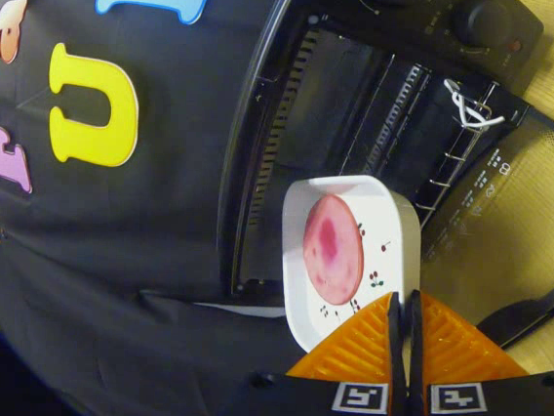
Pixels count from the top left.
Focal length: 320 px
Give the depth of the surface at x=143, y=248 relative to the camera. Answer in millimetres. approximately 926 mm
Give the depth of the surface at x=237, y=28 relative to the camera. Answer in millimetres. approximately 532 mm
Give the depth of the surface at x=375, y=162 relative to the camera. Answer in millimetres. approximately 337 mm
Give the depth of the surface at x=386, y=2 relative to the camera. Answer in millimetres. approximately 129 mm
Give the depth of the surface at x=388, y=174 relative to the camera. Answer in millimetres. approximately 322 mm
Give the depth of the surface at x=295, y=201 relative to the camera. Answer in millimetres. approximately 260 mm
